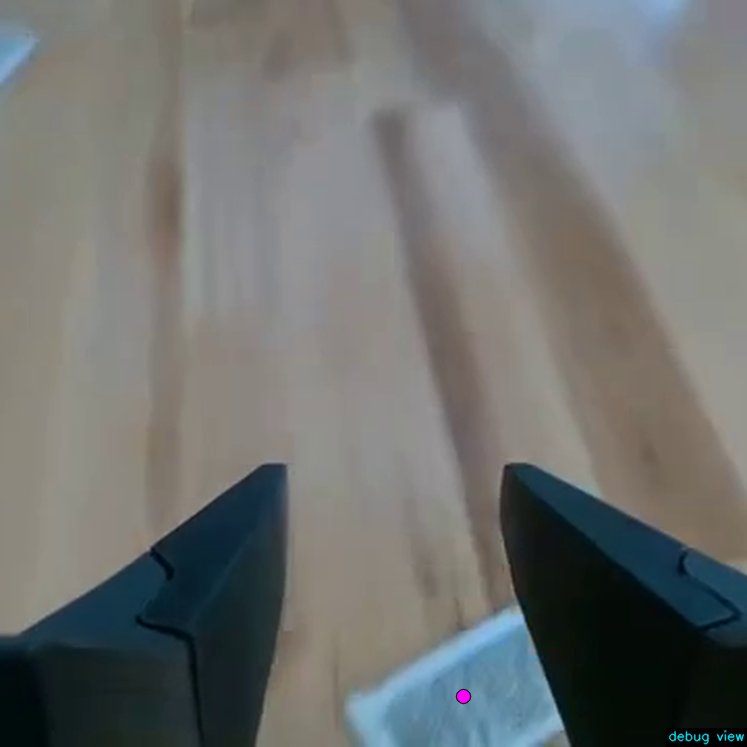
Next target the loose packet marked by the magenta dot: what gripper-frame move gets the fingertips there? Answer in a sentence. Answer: 2.2 centimeters right, 8.6 centimeters down and 4.0 centimeters forward to get there.
